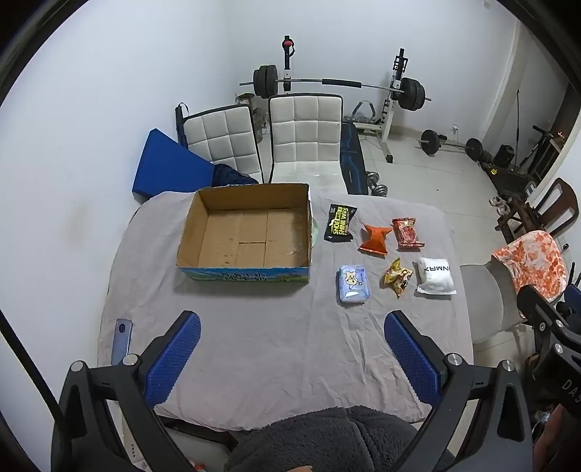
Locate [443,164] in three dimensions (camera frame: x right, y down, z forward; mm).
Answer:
(1694, -911, 1955)

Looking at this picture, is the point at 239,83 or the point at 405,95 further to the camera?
the point at 239,83

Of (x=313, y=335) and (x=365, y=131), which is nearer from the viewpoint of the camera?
(x=313, y=335)

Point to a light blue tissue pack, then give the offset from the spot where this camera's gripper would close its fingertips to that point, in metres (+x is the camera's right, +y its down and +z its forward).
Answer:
(353, 284), offset (0.156, 0.066, 0.420)

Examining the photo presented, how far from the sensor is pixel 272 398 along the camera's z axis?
42.8 cm

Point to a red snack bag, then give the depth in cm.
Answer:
(407,234), 62.0 cm

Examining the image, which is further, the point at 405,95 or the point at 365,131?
the point at 365,131

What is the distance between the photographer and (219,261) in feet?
2.023

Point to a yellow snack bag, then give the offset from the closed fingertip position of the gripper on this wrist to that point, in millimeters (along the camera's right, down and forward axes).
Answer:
(397, 277), offset (280, 51, 415)

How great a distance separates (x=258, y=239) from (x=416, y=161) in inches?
82.62

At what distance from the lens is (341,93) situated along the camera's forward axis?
1797mm

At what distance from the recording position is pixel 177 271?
0.598 meters

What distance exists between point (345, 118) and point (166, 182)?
193.8 centimetres

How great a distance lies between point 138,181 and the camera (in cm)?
69.1

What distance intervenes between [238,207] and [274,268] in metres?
0.293

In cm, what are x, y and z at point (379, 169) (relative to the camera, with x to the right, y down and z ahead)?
(80.3, -70.3, 186.0)

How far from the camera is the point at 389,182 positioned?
1.778 meters

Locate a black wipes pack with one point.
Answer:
(340, 223)

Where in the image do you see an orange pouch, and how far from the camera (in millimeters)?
(376,238), 595 millimeters

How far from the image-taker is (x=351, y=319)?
0.525m

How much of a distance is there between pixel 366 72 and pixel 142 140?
202.2cm

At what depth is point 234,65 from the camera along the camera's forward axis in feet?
4.961

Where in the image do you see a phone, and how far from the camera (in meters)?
[122, 342], 0.470 meters
